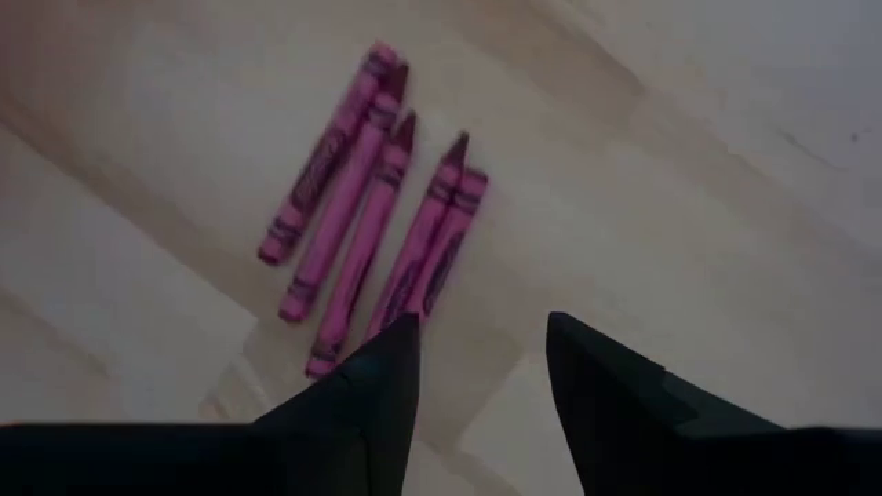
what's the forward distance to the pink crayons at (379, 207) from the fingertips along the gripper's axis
44 mm.
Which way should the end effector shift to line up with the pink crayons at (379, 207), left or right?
Left.
